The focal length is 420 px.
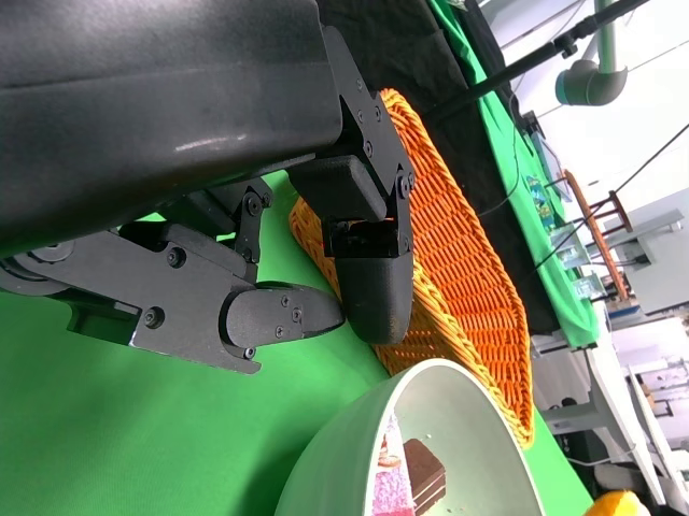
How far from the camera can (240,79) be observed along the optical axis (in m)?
0.067

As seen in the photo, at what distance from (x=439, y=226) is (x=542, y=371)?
10.498 feet

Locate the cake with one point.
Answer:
(416, 477)

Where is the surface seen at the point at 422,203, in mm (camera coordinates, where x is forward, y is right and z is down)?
(442, 74, -58)

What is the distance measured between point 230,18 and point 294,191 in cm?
29.2

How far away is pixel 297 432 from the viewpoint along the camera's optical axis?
0.263 m

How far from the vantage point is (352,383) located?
0.325 meters

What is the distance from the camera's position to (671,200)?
1.430m

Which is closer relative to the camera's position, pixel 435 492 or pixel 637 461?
pixel 435 492

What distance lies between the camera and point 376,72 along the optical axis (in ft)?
2.753

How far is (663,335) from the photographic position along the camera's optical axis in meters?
5.879

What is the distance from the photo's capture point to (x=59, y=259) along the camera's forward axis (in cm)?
6.9

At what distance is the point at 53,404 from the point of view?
0.167 m

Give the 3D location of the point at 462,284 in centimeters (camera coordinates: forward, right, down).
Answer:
(46.8, 12.2, 2.8)

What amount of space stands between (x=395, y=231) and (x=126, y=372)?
147 mm

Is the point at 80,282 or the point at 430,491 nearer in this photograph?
the point at 80,282

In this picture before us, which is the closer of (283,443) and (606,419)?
(283,443)

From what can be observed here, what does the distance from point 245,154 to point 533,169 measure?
45.39 inches
